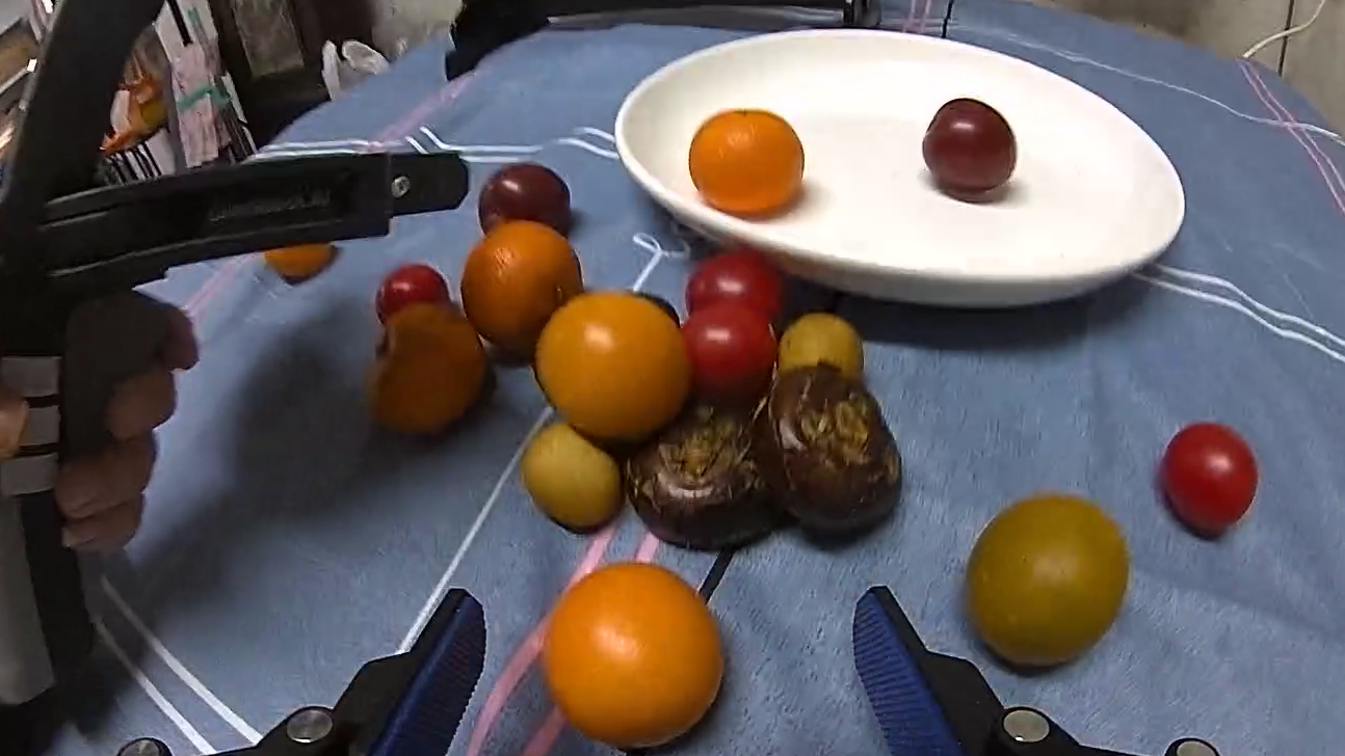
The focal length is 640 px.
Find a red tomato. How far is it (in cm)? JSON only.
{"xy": [728, 338], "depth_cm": 17.1}
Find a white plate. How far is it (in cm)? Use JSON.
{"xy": [1091, 206], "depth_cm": 22.5}
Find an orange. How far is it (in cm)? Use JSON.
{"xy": [635, 666], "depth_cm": 11.3}
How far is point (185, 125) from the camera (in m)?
1.353
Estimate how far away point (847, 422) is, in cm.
14.7
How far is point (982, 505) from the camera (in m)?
0.156
